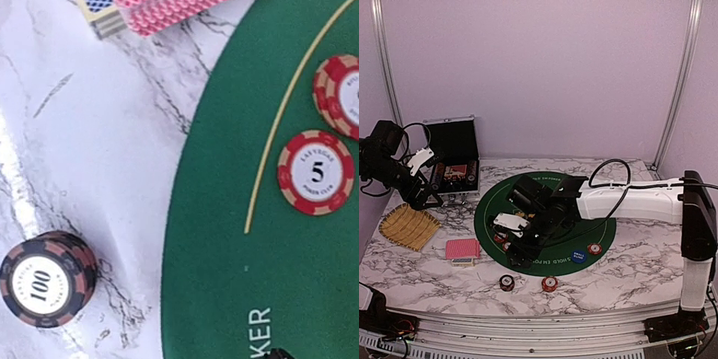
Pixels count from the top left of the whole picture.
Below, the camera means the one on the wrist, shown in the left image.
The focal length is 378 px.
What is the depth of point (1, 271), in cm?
15.7
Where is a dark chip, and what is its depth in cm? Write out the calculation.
Pixel: (47, 279)
Edge pixels: (14, 246), (81, 308)
Apparent size = √((81 − 14)² + (308 − 246)²) = 91 px
Real size ≈ 3.9 cm
Distance = focal length × real size / apparent size = 378 × 3.9 / 91 = 16.2 cm
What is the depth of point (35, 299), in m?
0.15
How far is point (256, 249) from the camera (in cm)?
16.8
